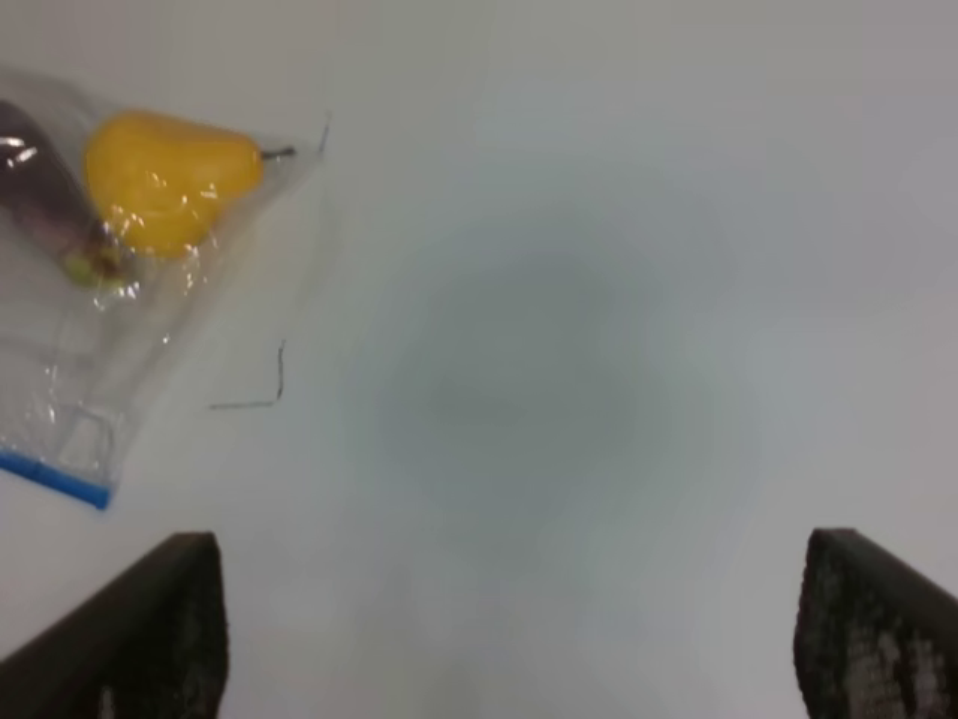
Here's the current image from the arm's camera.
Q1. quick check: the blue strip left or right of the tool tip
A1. Left

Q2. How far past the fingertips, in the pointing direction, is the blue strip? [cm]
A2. 28.9 cm

